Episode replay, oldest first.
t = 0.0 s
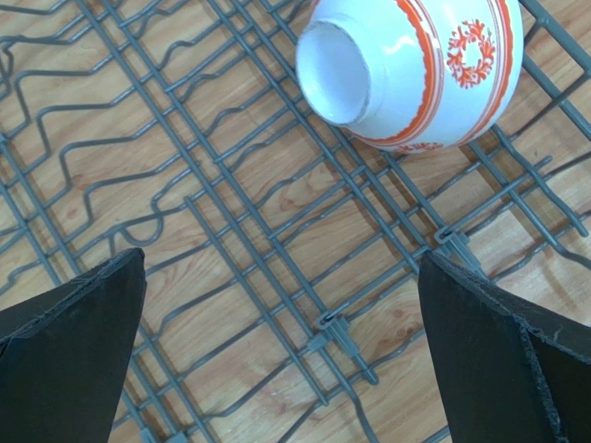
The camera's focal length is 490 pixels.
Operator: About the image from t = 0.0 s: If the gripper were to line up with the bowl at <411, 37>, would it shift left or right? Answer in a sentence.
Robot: Relative to the gripper, the bowl at <411, 37> is on the right.
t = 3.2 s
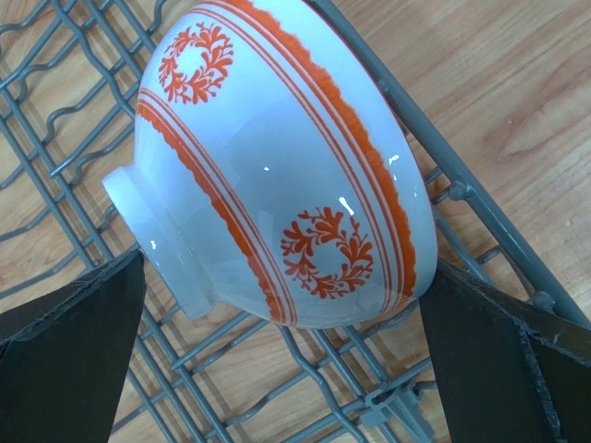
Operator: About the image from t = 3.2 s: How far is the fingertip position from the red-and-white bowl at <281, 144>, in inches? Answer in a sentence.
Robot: Measured from the fingertips, the red-and-white bowl at <281, 144> is 2.1 in away.
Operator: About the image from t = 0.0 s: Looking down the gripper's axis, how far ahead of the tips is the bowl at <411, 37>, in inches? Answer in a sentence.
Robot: The bowl at <411, 37> lies ahead of the gripper tips, along the gripper axis, by 3.7 in.
